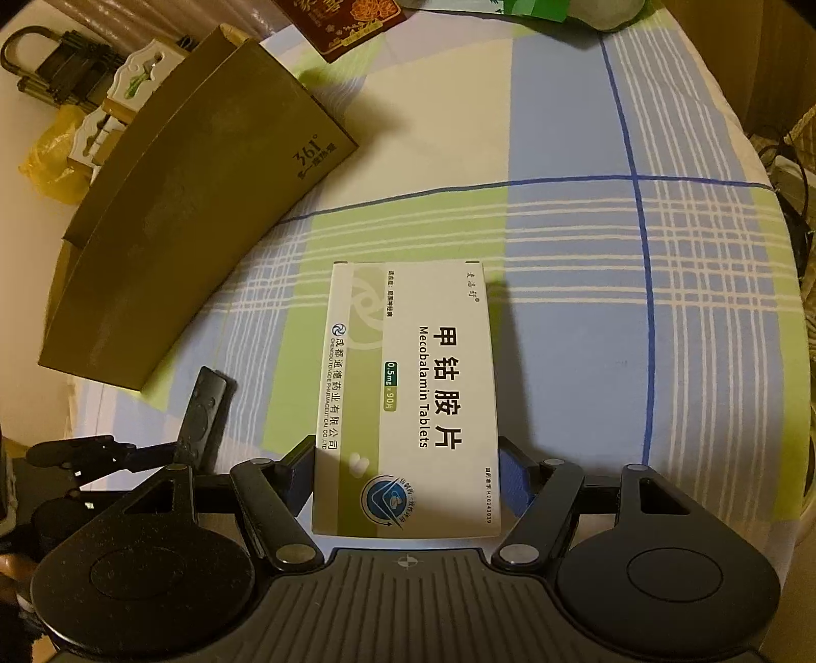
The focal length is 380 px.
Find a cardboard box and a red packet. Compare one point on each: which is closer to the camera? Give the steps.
Cardboard box: at (406, 461), depth: about 12.6 cm
Red packet: at (344, 30), depth: about 30.0 cm
Depths: 12.6 < 30.0
Closer to the camera: cardboard box
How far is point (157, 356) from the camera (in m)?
0.323
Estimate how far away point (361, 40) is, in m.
0.317
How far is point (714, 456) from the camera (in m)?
0.122
